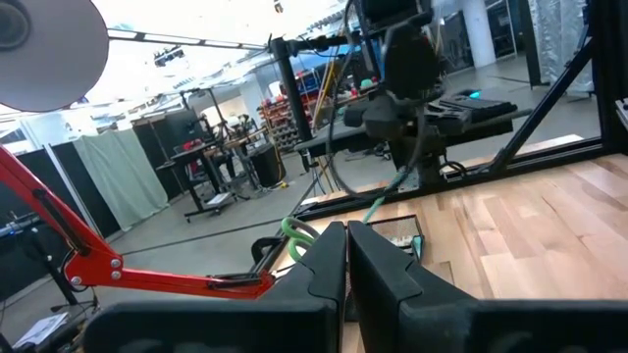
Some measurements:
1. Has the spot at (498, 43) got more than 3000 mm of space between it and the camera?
Yep.
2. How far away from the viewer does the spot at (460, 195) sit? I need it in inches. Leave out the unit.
23.1
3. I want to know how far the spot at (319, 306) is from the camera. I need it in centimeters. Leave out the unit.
3.6
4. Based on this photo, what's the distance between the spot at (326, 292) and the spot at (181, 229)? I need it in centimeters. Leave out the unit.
406.3
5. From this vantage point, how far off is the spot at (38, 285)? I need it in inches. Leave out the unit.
142.8
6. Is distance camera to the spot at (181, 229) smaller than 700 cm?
Yep.
